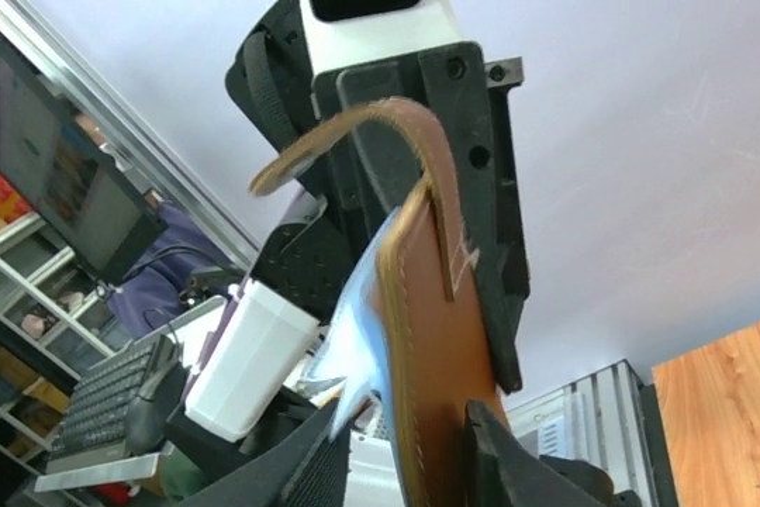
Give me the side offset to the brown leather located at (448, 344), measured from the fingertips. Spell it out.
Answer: One centimetre to the right.
